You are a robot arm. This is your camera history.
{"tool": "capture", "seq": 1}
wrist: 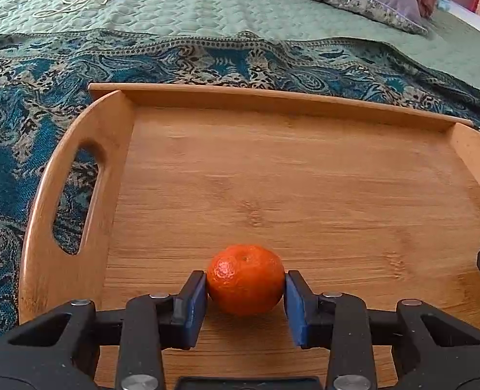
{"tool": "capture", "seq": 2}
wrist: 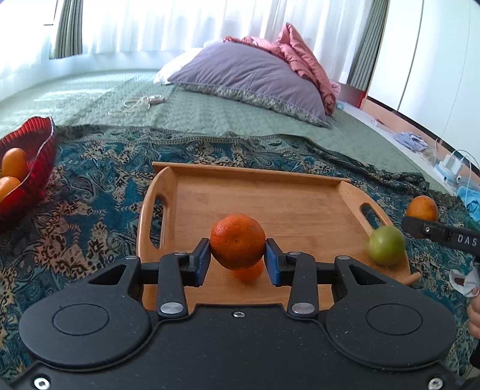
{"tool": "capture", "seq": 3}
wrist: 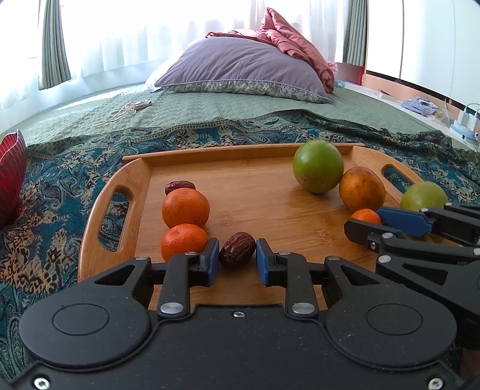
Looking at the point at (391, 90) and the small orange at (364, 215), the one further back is the point at (391, 90).
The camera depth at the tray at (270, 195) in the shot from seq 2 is 35.1 centimetres.
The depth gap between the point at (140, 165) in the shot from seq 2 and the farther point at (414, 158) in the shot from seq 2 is 44.2 centimetres.
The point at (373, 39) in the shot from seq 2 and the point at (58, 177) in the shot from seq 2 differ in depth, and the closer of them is the point at (58, 177) in the shot from seq 2.
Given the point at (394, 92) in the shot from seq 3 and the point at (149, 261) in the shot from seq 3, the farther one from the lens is the point at (394, 92) in the shot from seq 3.
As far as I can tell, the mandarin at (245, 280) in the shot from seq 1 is 14.0 centimetres from the camera.
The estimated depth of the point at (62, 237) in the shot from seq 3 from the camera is 17.3 centimetres.
